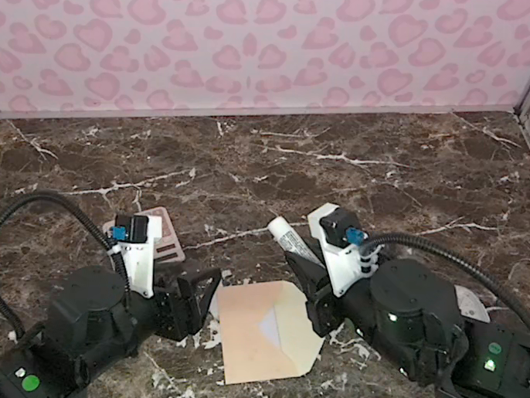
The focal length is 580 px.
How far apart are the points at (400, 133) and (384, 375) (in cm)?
51.5
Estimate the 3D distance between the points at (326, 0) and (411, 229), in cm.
44.8
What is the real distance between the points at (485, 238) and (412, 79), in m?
0.366
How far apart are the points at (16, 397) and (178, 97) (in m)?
0.805
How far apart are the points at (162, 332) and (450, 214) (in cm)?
64.1
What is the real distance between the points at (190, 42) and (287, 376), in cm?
63.7
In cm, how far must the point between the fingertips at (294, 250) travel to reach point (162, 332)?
18.6
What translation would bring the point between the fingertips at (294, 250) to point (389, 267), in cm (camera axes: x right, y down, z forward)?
6.5, -1.1, -17.5
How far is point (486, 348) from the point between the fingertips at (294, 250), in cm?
24.6
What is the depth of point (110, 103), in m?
1.254
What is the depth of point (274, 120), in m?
1.225
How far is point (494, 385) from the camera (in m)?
0.501
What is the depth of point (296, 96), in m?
1.245
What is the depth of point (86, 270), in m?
0.572
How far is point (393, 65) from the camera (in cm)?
117.7
